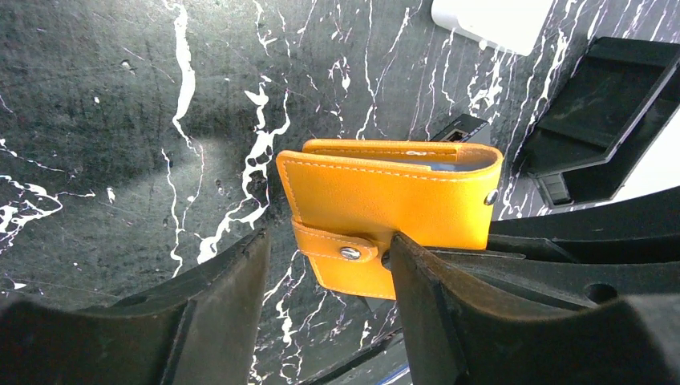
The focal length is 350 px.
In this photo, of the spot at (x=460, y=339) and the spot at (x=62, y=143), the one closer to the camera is the spot at (x=460, y=339).
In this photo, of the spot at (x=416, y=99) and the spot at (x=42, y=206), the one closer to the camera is the spot at (x=42, y=206).
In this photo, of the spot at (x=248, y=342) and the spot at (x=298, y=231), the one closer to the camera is the spot at (x=248, y=342).
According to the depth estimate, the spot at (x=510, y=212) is 18 in from the camera.
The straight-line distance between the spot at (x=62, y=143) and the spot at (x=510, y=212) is 18 in.
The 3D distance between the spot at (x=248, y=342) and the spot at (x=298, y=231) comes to 2 in.
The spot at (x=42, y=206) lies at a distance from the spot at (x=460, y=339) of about 7 in.
